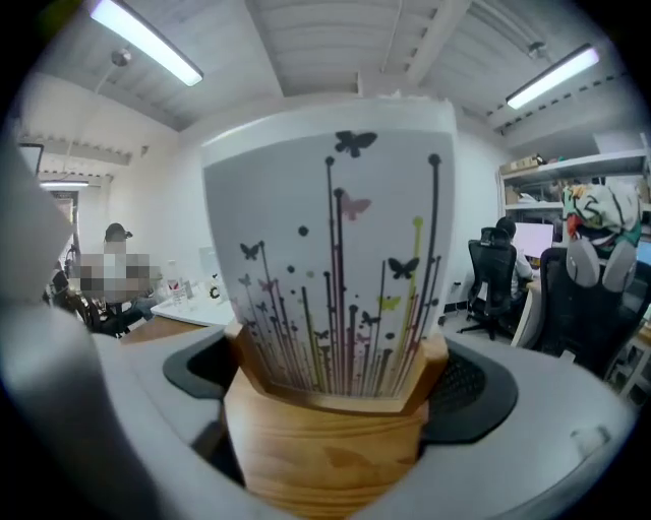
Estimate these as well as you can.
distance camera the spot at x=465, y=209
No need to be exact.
136 cm

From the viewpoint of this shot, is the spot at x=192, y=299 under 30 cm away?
no

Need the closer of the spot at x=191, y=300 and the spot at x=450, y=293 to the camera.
the spot at x=191, y=300

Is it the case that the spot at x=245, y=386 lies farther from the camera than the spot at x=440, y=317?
no

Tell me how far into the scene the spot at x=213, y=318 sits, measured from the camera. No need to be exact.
49 cm

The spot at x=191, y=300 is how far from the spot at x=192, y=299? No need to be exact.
2 cm

